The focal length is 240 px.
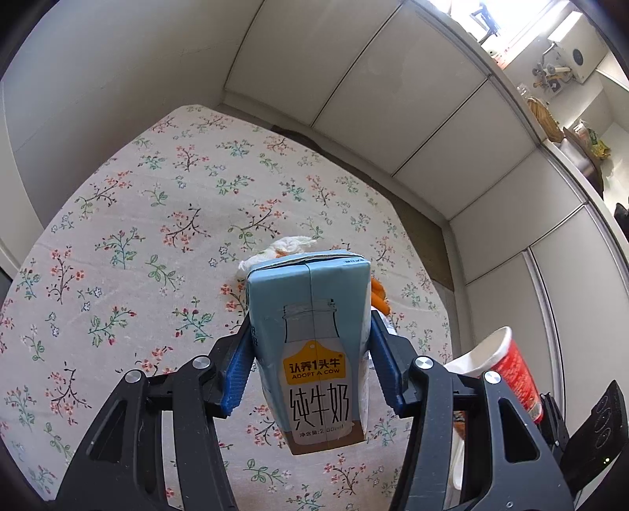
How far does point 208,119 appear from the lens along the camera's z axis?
335 mm

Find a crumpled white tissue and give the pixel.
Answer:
(283, 252)

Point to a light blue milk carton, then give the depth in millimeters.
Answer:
(315,334), 95 millimeters

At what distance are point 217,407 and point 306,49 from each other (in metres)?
0.928

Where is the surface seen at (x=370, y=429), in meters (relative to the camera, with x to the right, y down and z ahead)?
(0.064, 0.196, 0.221)

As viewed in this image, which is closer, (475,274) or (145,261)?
(145,261)

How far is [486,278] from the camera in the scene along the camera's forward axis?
30.42 inches

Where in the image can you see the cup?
(515, 377)

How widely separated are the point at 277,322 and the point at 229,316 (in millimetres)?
146

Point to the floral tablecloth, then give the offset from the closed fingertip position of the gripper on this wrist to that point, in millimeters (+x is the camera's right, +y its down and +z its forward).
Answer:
[138, 236], offset (-181, -56, 71)

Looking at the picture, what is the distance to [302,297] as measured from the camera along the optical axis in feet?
0.303

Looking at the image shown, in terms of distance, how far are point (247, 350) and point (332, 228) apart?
26.0 centimetres

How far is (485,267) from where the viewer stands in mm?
794

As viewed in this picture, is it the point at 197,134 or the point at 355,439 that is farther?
the point at 197,134

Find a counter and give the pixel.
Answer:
(532, 129)

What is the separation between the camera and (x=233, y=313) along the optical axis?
8.73 inches

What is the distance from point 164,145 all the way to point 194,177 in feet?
0.283

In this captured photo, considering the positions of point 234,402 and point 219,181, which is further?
point 219,181

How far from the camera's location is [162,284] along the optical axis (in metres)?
0.197

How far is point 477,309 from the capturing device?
2.507 ft

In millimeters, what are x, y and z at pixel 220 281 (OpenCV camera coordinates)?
(-94, 24, 231)

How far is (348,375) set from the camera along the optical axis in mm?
102
